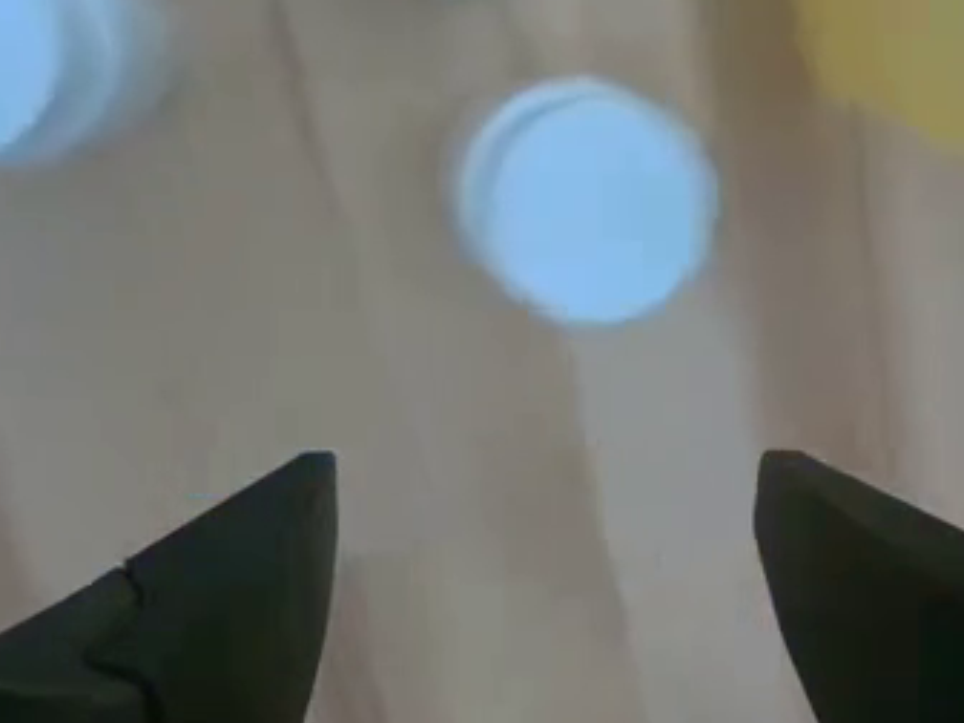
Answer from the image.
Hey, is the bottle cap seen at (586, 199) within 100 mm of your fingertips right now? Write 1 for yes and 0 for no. 1
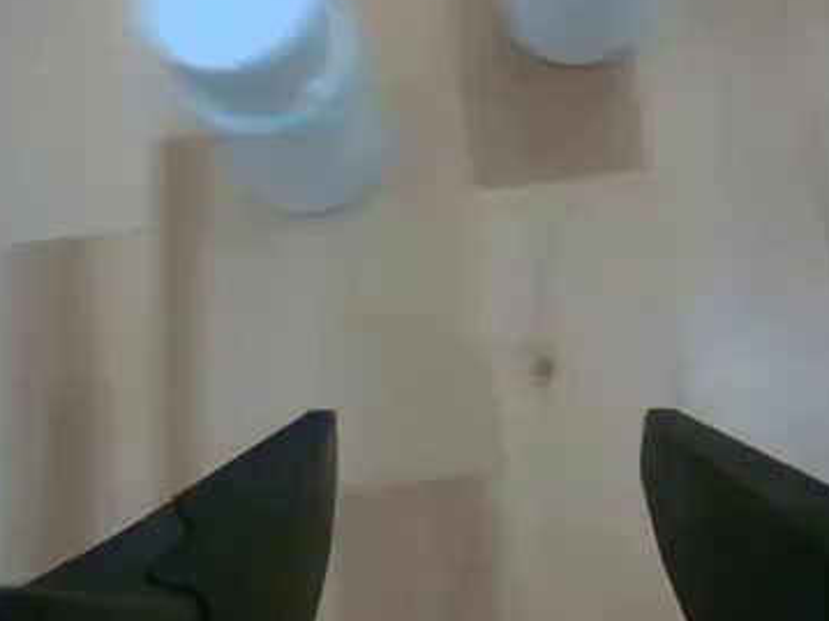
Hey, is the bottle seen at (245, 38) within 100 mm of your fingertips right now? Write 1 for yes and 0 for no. 1
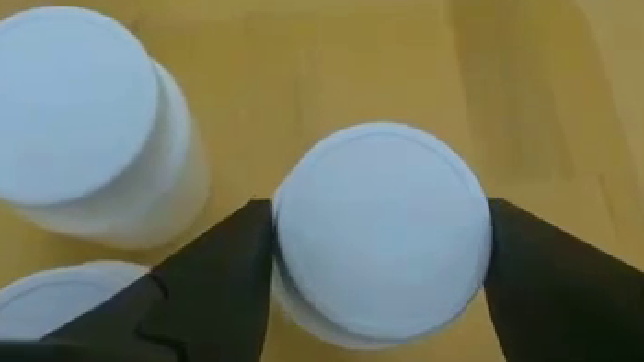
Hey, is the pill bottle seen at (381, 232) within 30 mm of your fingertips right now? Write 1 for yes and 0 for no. 1
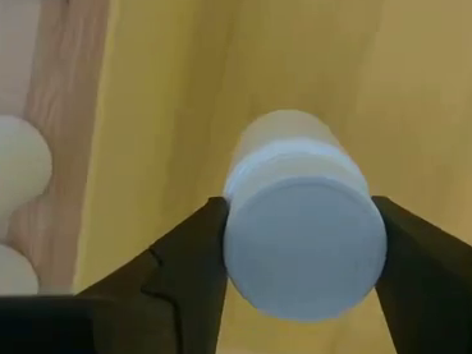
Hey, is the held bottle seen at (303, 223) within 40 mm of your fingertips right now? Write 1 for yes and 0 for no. 1
